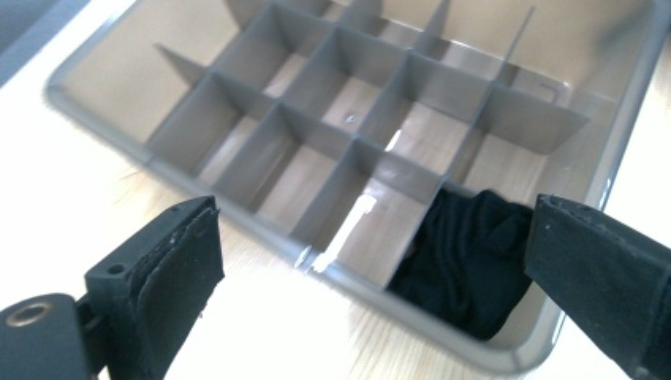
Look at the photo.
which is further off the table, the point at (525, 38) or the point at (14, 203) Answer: point at (525, 38)
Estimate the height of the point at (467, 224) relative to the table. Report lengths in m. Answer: 0.055
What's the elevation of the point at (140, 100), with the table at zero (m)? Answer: 0.025
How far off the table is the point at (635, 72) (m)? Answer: 0.079
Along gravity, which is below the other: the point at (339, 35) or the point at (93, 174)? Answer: point at (93, 174)
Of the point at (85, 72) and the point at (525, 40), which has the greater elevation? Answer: point at (85, 72)
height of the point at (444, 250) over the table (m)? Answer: 0.049
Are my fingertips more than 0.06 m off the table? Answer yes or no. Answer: Yes.
